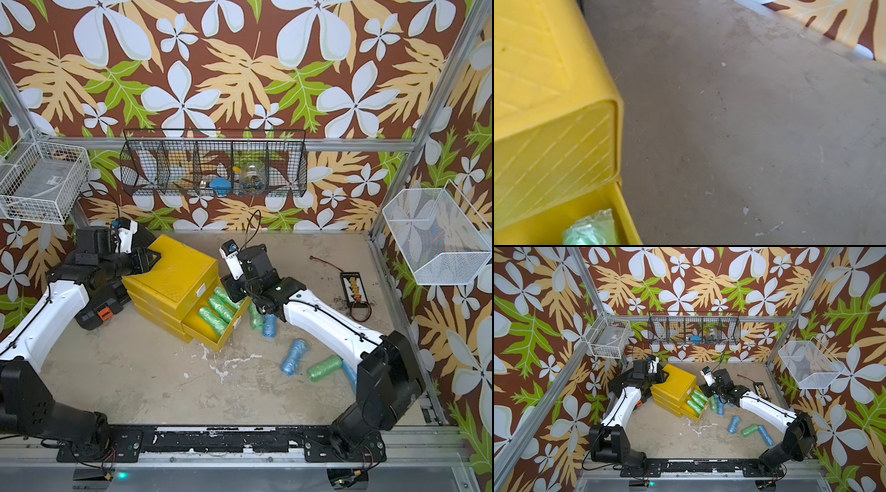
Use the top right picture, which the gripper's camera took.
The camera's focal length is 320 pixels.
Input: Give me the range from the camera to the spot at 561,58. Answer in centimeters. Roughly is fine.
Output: 10 centimeters
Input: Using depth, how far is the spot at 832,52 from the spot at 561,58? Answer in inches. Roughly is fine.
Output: 16 inches
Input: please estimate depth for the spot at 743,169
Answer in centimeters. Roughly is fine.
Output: 35 centimeters
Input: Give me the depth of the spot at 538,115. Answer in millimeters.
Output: 90 millimeters
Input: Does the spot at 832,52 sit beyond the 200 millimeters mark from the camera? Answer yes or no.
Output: yes
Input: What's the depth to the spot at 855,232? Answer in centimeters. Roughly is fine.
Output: 34 centimeters
